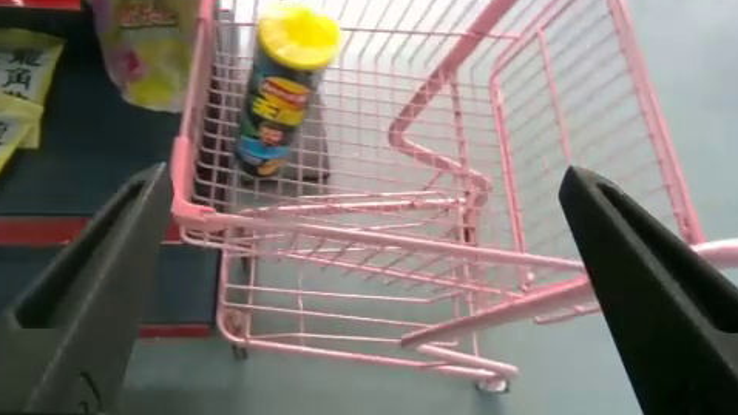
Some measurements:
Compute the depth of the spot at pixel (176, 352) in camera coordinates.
The camera is 104.0 cm from the spot at pixel (176, 352).
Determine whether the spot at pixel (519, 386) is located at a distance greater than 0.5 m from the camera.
yes
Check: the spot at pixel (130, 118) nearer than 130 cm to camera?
yes
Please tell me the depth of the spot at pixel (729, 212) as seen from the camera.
Its depth is about 156.1 cm.
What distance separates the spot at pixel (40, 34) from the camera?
Its depth is about 68.9 cm.
